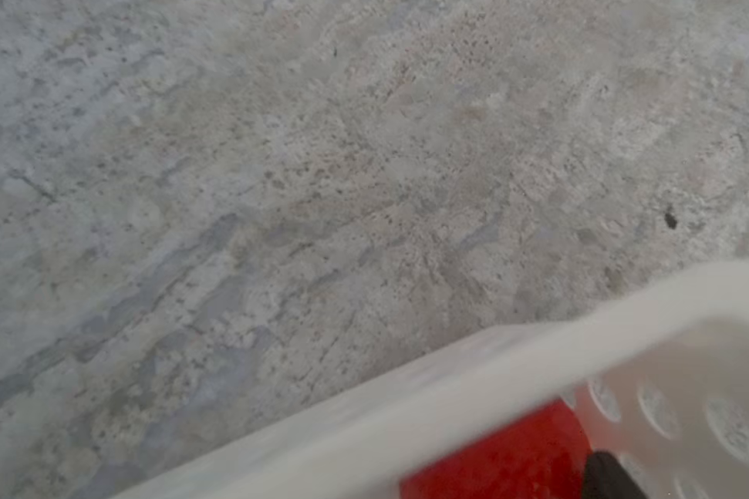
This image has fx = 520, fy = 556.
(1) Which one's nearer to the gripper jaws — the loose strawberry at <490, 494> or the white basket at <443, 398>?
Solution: The loose strawberry
